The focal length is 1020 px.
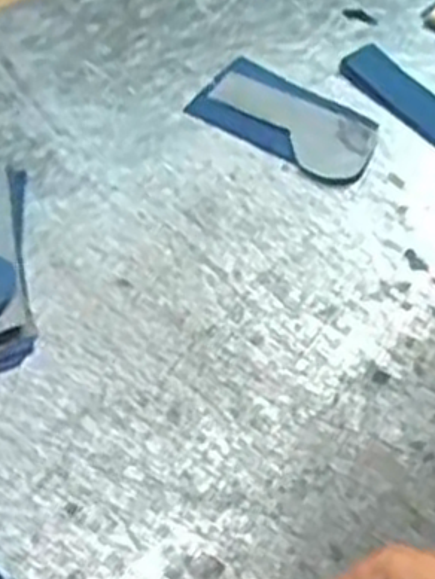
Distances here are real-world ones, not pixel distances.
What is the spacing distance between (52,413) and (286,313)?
0.517 feet

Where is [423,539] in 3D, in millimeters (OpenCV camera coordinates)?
(114, 138, 562)

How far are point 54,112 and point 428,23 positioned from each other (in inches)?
11.63

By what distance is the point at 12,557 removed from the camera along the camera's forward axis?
1.826 feet

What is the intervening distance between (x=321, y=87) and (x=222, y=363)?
247mm

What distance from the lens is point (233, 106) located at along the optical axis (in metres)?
0.742

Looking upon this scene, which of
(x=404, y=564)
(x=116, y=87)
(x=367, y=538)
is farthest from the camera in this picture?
(x=116, y=87)

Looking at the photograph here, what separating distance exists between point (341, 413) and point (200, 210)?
17.6cm

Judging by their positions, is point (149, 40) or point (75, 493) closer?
point (75, 493)

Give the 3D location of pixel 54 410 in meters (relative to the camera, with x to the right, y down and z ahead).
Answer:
(-0.097, 0.072, 0.607)

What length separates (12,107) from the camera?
745 millimetres

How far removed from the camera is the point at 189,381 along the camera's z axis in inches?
24.27

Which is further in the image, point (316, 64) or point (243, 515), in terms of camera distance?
point (316, 64)

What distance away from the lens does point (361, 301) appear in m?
0.650

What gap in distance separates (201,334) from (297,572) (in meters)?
0.160

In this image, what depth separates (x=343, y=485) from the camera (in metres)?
0.578

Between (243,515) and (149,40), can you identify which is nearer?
(243,515)

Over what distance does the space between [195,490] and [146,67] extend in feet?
1.137

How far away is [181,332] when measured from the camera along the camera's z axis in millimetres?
636

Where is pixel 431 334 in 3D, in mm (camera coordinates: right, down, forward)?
(133, 28, 634)

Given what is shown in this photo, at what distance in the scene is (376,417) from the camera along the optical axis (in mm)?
604

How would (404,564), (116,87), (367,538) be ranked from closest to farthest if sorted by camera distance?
1. (404,564)
2. (367,538)
3. (116,87)

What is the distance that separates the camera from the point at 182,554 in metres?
0.556
